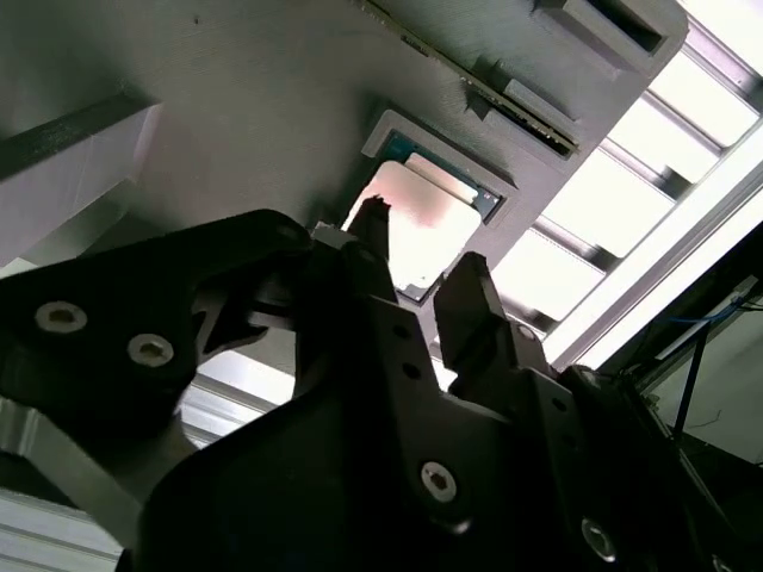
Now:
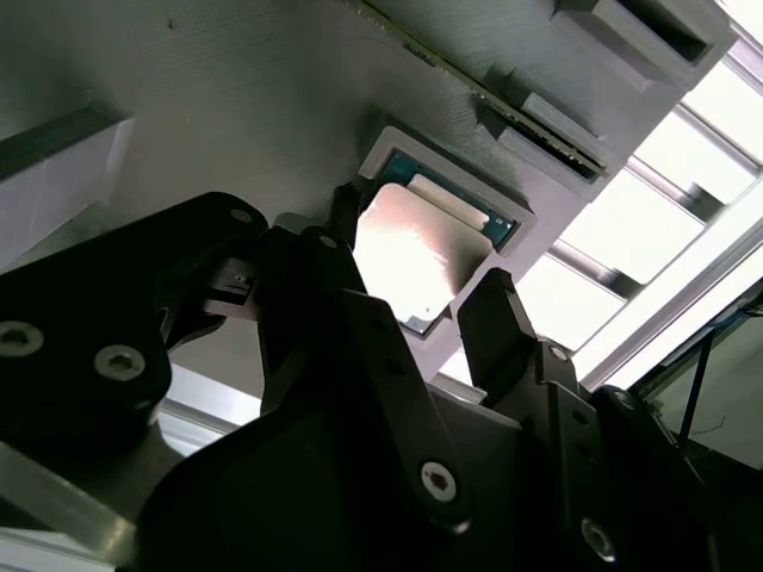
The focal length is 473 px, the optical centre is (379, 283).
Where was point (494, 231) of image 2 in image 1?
[482, 205]
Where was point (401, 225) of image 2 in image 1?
[399, 200]
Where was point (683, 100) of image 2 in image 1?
[650, 88]
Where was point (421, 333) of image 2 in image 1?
[417, 300]
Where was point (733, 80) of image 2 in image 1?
[696, 70]
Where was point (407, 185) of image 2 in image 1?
[404, 163]
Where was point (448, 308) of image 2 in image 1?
[442, 276]
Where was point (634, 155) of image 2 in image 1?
[609, 138]
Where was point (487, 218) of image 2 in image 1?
[475, 193]
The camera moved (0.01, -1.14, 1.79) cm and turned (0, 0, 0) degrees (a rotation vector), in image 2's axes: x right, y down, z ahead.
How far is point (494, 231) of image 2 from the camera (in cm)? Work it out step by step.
Same point in image 1: (482, 205)
Lens distortion: small
With the camera's turn undone = (482, 205) rotated by (0, 0, 0) degrees = (482, 205)
Shift in y = 205 - 231 = -26 px
Pixels from centre = 205 - 283 = -78 px
Depth = (focal length · move down - pixels from centre · move ahead) / shift = (473 · (-1.14) - (-78) · 1.79) / (-26) = (-539.22 - (-139.62)) / (-26) = -399.6 / (-26) = 15.4 cm
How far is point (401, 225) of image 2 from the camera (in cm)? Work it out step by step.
Same point in image 1: (399, 200)
Lens distortion: small
With the camera's turn undone = (399, 200) rotated by (0, 0, 0) degrees = (399, 200)
Shift in y = 200 - 225 = -25 px
Pixels from centre = 200 - 283 = -83 px
Depth = (focal length · move down - pixels from centre · move ahead) / shift = (473 · (-1.14) - (-83) · 1.79) / (-25) = (-539.22 - (-148.57)) / (-25) = -390.65 / (-25) = 15.6 cm
